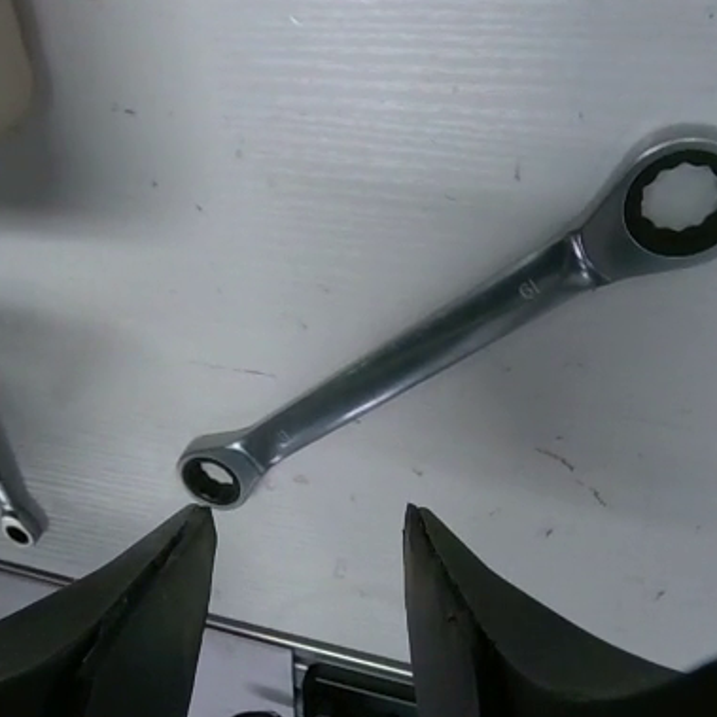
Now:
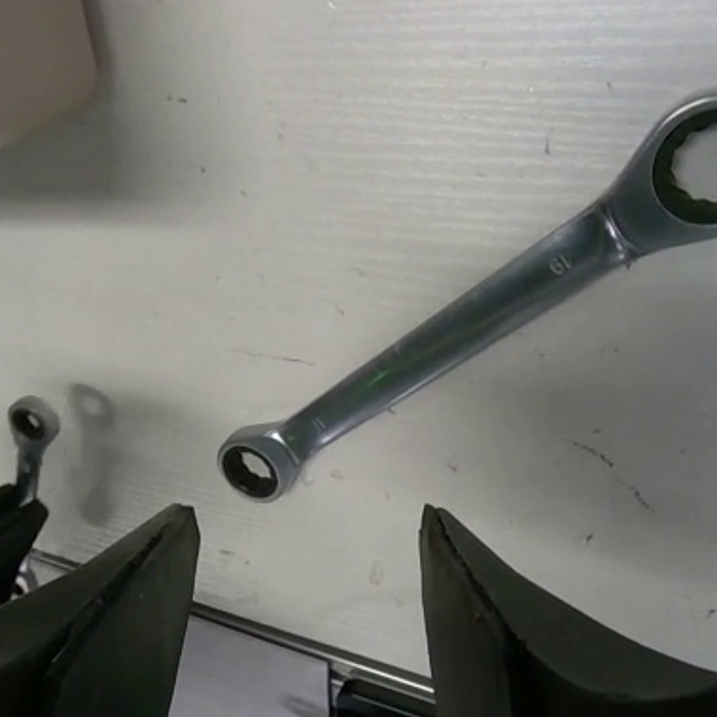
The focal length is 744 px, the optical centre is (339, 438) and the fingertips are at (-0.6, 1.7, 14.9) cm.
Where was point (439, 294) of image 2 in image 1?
[406, 311]
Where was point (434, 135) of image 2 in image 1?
[402, 157]
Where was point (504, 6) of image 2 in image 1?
[476, 33]
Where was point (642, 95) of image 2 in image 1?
[613, 127]
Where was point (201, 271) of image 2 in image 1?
[154, 285]
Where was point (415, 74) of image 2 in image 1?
[383, 96]
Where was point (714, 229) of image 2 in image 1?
[679, 261]
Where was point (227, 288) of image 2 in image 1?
[183, 302]
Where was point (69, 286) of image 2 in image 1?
[7, 297]
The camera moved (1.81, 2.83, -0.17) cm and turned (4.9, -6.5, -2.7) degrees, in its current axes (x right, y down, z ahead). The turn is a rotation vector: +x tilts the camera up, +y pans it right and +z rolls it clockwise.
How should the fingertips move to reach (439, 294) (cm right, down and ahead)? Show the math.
In image 1: (406, 311)
Lens distortion: small
Without the rotation = (406, 311) rotated by (-4.9, 6.5, 2.7) degrees = (496, 379)
Parallax in y = 379 - 294 = 85 px
Pixels from centre = 379 - 438 = -59 px
Depth = (focal length * move down - pixels from centre * move ahead) / parallax = (744 * 2.83 - (-59) * (-0.17)) / 85 = (2105.52 - 10.03) / 85 = 2095.49 / 85 = 24.7 cm
Right of the camera = (x - centre x) * depth / focal length = (439 - 339) * 24.7 / 744 = 3.3 cm
Down from the camera = (y - centre y) * depth / focal length = (294 - 438) * 24.7 / 744 = -4.8 cm
From the fingertips = (right, down, depth) - fingertips = (3.3, -4.8, 24.7) - (-0.6, 1.7, 14.9) = (3.9, -6.5, 9.8) cm
Is that point where the fingertips would close? no
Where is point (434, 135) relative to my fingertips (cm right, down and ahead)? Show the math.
In image 1: (402, 157)
Lens distortion: small
Without the rotation = (402, 157) rotated by (-4.9, 6.5, 2.7) degrees = (497, 229)
Parallax in y = 229 - 135 = 94 px
Pixels from centre = 229 - 438 = -209 px
Depth = (focal length * move down - pixels from centre * move ahead) / parallax = (744 * 2.83 - (-209) * (-0.17)) / 94 = (2105.52 - 35.53) / 94 = 2069.99 / 94 = 22.0 cm
Right of the camera = (x - centre x) * depth / focal length = (434 - 339) * 22.0 / 744 = 2.8 cm
Down from the camera = (y - centre y) * depth / focal length = (135 - 438) * 22.0 / 744 = -9.0 cm
From the fingertips = (right, down, depth) - fingertips = (2.8, -9.0, 22.0) - (-0.6, 1.7, 14.9) = (3.4, -10.7, 7.1) cm
Is that point where the fingertips would close? no
